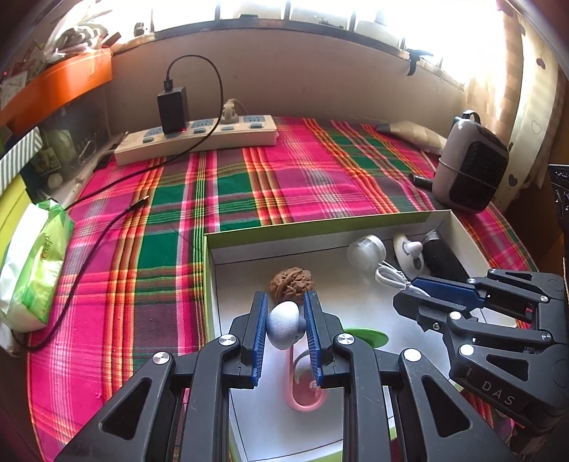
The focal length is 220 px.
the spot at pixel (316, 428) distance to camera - 94 mm
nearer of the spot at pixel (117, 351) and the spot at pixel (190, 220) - the spot at pixel (117, 351)
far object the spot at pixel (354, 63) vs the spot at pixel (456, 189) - the spot at pixel (354, 63)
